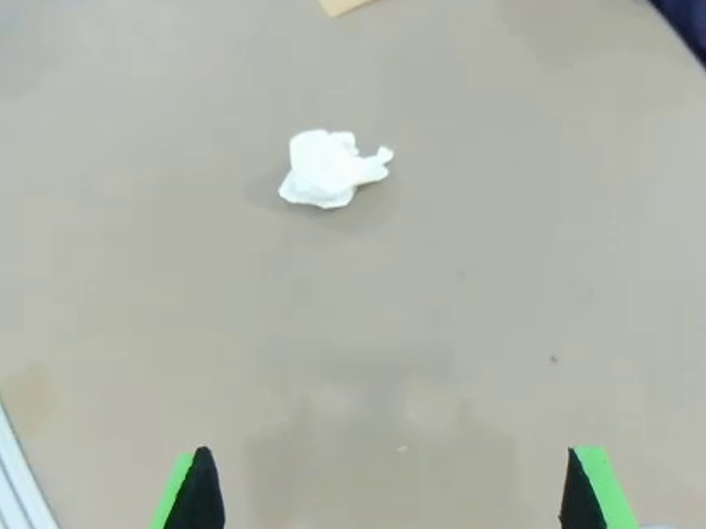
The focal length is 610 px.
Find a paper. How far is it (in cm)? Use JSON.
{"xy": [327, 169], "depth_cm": 38.5}
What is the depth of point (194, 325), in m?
0.381
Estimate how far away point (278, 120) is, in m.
0.413
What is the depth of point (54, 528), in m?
0.471
